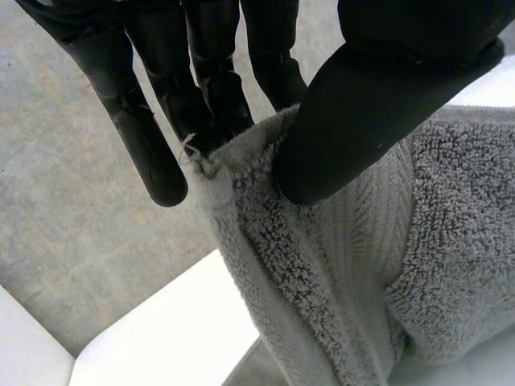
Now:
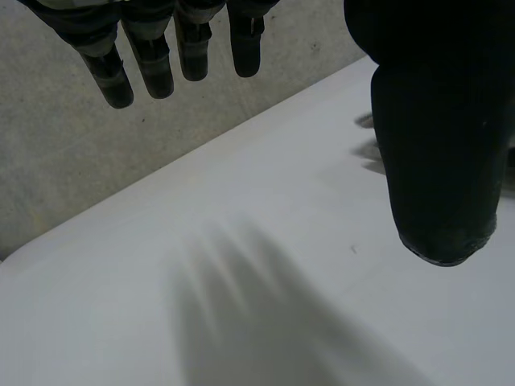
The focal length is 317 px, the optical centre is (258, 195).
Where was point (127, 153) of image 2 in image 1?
[184, 239]
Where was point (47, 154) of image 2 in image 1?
[113, 250]
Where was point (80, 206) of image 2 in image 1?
[143, 294]
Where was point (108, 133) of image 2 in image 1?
[166, 223]
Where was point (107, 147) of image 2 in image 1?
[166, 236]
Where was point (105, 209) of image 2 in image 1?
[170, 298]
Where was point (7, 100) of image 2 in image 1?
[80, 205]
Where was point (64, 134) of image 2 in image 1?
[128, 229]
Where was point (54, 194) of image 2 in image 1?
[119, 286]
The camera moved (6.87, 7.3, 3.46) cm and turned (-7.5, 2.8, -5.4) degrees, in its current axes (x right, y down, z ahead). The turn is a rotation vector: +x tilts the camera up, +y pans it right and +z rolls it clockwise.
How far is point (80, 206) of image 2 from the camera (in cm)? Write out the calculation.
Match in image 1: (143, 294)
Lens distortion: small
Corrected for the turn = (143, 294) rotated by (7.5, -2.8, 5.4) degrees = (122, 240)
Parallax in x = 122 - 80 = 42 px
Pixels from centre = 122 - 258 = -136 px
Depth = (focal length * move right - pixels from centre * move ahead) / parallax = (317 * 6.87 - (-136) * 3.46) / 42 = (2177.79 - (-470.56)) / 42 = 2648.35 / 42 = 63.1 cm
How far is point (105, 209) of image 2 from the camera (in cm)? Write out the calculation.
Match in image 1: (170, 298)
Lens distortion: small
Corrected for the turn = (170, 298) rotated by (7.5, -2.8, 5.4) degrees = (149, 246)
Parallax in x = 149 - 105 = 44 px
Pixels from centre = 149 - 258 = -109 px
Depth = (focal length * move right - pixels from centre * move ahead) / parallax = (317 * 6.87 - (-109) * 3.46) / 44 = (2177.79 - (-377.14)) / 44 = 2554.93 / 44 = 58.1 cm
